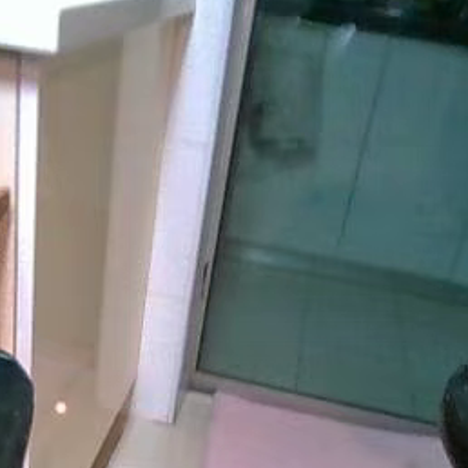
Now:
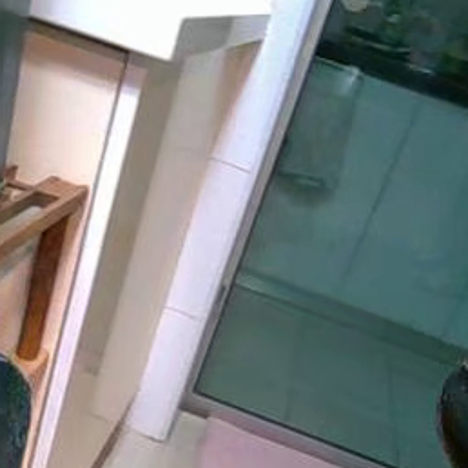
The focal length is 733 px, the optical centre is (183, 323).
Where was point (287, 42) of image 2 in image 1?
[219, 9]
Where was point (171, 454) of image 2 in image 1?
[179, 435]
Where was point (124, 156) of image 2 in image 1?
[42, 154]
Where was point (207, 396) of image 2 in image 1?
[211, 373]
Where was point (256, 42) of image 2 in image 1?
[187, 14]
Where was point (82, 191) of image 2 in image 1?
[3, 194]
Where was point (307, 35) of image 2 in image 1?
out of view
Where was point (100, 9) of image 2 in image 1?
out of view
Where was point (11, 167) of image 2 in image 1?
out of view
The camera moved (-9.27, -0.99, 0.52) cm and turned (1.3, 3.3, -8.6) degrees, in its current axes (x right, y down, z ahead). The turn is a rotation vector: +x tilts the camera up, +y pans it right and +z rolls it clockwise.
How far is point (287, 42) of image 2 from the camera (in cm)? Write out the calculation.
In image 1: (219, 9)
Lens distortion: small
Corrected for the turn = (219, 9) rotated by (-1.3, -3.3, 8.6) degrees = (222, 35)
Disparity in x = 222 - 287 = -65 px
Pixels from centre = 222 - 183 = 39 px
Depth = (focal length * move right - pixels from centre * move ahead) / disparity = (733 * (-9.27) - 39 * 0.52) / (-65) = (-6794.91 - 20.28) / (-65) = -6815.19 / (-65) = 104.8 cm
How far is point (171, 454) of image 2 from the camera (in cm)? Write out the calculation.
In image 1: (179, 435)
Lens distortion: small
Corrected for the turn = (179, 435) rotated by (-1.3, -3.3, 8.6) degrees = (119, 447)
Disparity in x = 119 - 171 = -52 px
Pixels from centre = 119 - 183 = -64 px
Depth = (focal length * move right - pixels from centre * move ahead) / disparity = (733 * (-9.27) - (-64) * 0.52) / (-52) = (-6794.91 - (-33.28)) / (-52) = -6761.63 / (-52) = 130.0 cm
